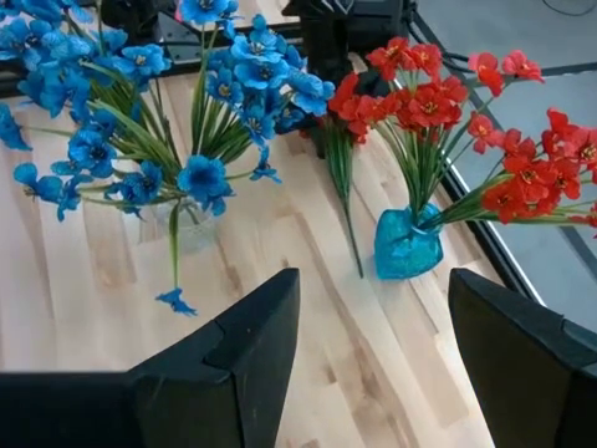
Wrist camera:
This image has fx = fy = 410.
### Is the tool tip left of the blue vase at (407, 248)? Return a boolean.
true

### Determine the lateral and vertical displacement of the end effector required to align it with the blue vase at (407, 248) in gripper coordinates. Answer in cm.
5.8 centimetres to the right, 13.8 centimetres down

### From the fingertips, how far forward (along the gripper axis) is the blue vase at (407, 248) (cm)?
33.0 centimetres

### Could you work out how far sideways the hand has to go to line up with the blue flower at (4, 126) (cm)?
26.3 centimetres to the left

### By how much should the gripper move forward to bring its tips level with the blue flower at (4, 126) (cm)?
20.4 centimetres

